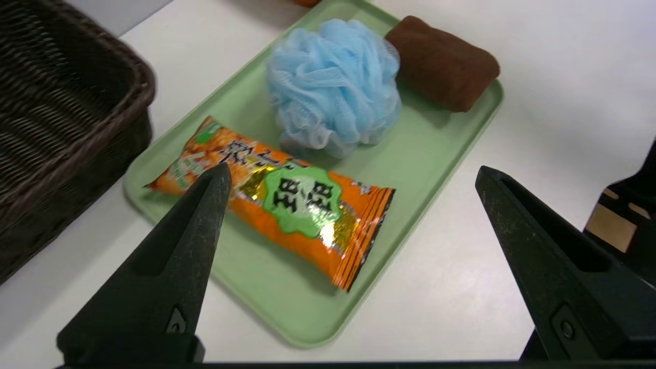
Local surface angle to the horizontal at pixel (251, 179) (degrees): 12
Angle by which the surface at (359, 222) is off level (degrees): 27
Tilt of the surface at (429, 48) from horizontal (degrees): 1
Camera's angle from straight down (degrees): 24
